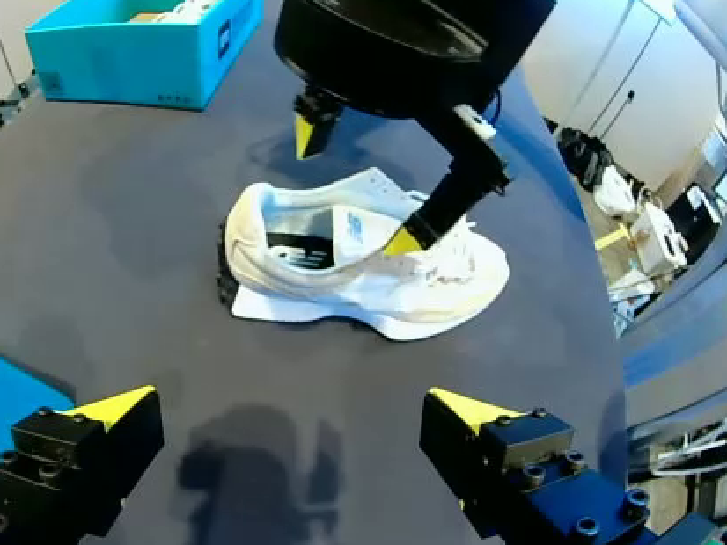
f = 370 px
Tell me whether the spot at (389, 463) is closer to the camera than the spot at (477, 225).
yep

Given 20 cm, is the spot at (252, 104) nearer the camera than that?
nope

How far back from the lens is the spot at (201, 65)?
about 39.3 cm

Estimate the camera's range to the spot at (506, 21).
about 10.2 cm

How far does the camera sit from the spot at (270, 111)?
about 48.3 cm

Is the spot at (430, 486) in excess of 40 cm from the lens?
nope

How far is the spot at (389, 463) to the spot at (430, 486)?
about 4.7 cm

